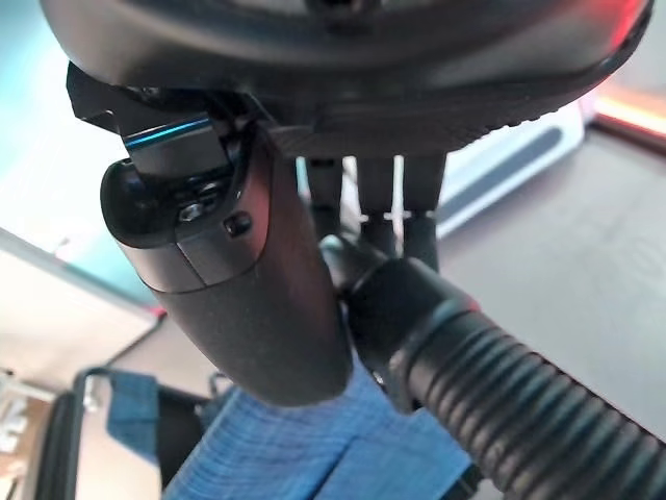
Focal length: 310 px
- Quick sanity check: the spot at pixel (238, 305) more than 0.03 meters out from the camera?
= Yes
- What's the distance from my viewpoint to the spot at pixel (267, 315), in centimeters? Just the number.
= 7.0
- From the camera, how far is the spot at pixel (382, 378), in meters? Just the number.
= 0.084
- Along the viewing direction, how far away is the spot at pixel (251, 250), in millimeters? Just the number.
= 61
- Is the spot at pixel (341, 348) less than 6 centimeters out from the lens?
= No
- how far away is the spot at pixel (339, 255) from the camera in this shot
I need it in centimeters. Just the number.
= 10.5
